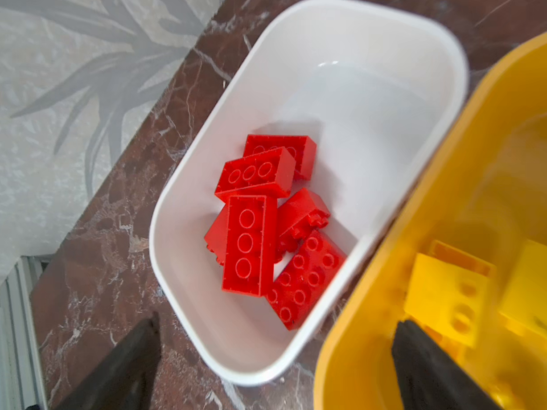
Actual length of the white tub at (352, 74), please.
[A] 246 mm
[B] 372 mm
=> [A] 246 mm
